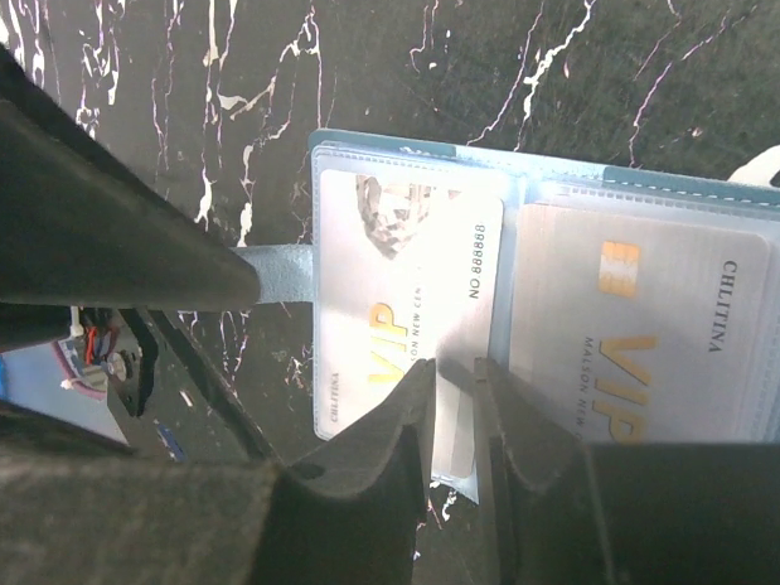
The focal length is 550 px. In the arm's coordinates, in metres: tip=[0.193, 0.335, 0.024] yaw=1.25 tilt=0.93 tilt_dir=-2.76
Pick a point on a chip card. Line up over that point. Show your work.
Chip card: at (645, 319)
Where the gripper would land: (457, 367)
Offset right in the image: about 0.053 m
Offset up in the image: about 0.022 m
Image right, in the arm's axes = (cos(yaw), sin(yaw)) = (cos(1.25), sin(1.25)) = (0.315, 0.949)
Image up, in the arm's axes = (-sin(yaw), cos(yaw)) = (-0.949, 0.315)
Move = offset right * image right + offset up * image up = 0.053 * (0.315, 0.949) + 0.022 * (-0.949, 0.315) = (-0.004, 0.057) m
Goal = tip + move = (0.193, 0.335) + (-0.004, 0.057) = (0.189, 0.392) m
Length of the move = sqrt((-0.004)^2 + 0.057^2) = 0.057 m
Lined up already (within 0.02 m)? 0.057 >= 0.02, so no
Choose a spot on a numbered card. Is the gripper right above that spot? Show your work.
Numbered card: at (393, 280)
Where the gripper would land: (457, 367)
Offset right in the image: about -0.018 m
Offset up in the image: about 0.022 m
Image right, in the arm's axes = (cos(yaw), sin(yaw)) = (cos(1.25), sin(1.25)) = (0.315, 0.949)
Image up, in the arm's axes = (-sin(yaw), cos(yaw)) = (-0.949, 0.315)
Move = offset right * image right + offset up * image up = -0.018 * (0.315, 0.949) + 0.022 * (-0.949, 0.315) = (-0.027, -0.010) m
Goal = tip + move = (0.193, 0.335) + (-0.027, -0.010) = (0.166, 0.325) m
Length of the move = sqrt((-0.027)^2 + (-0.010)^2) = 0.029 m
Lined up (within 0.02 m)? 0.029 >= 0.02, so no
